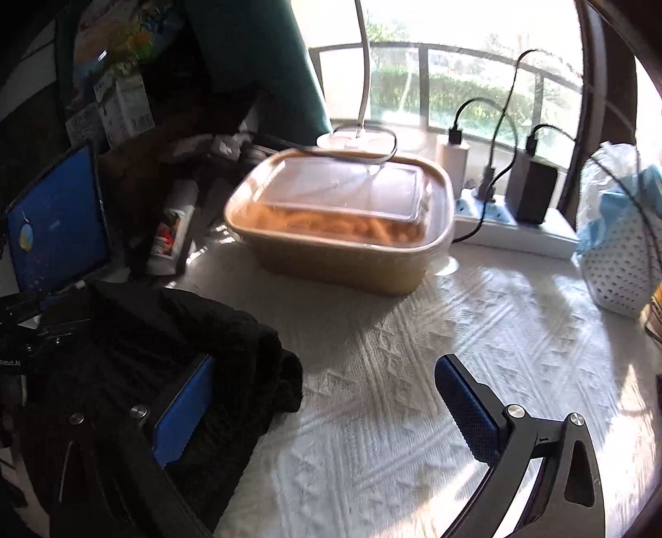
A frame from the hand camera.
Tell me the distance from the viewpoint to the spot at (453, 294). (Unit: centimetres) -> approx. 17.0 centimetres
Tell me the distance between the camera and the spot at (325, 135). (Unit: centimetres) -> approx. 23.9 centimetres
The spot at (220, 283) or the spot at (427, 467): which one is nearer the camera? -> the spot at (427, 467)
